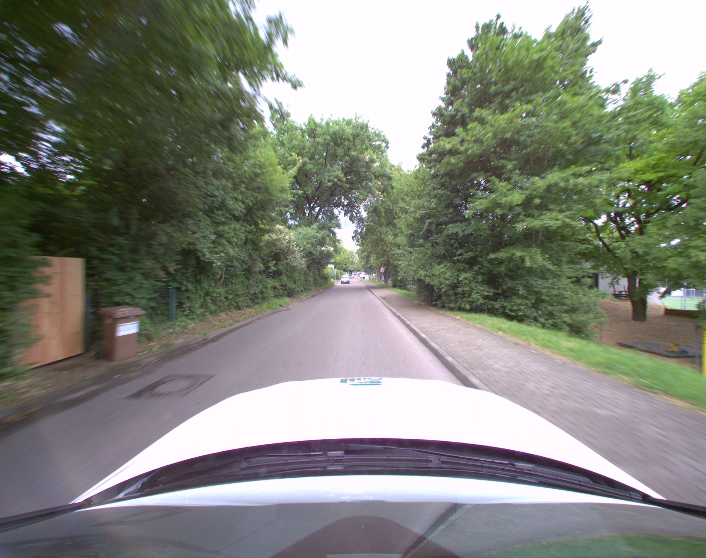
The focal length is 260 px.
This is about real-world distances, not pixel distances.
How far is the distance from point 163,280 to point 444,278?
965cm

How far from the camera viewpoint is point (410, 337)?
6.85m

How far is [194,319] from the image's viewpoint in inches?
307

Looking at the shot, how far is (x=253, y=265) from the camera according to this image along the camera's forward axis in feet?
35.5

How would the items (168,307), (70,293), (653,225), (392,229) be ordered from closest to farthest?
(70,293) → (168,307) → (653,225) → (392,229)

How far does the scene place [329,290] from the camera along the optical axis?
3228 cm

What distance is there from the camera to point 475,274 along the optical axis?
1080cm

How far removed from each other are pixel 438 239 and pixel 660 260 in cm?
935

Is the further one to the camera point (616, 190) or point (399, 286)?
point (399, 286)

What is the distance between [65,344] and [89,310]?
67 cm

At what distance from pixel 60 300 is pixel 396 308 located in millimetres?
10905

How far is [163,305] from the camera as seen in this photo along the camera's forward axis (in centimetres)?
717

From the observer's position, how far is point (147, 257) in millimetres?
5270

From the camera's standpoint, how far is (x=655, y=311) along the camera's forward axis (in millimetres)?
19583

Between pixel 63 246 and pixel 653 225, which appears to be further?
pixel 653 225

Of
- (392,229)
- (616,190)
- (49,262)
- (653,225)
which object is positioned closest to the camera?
(49,262)

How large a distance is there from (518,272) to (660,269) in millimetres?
5333

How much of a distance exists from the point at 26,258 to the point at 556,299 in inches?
534

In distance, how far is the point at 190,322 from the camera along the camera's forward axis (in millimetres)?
7535

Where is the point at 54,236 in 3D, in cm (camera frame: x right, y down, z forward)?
(-564, -75, 492)

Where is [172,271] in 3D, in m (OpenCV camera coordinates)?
(-4.19, -0.13, 5.97)

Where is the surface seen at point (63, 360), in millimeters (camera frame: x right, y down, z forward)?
(-5154, 1438, 4619)

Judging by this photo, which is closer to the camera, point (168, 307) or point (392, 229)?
point (168, 307)
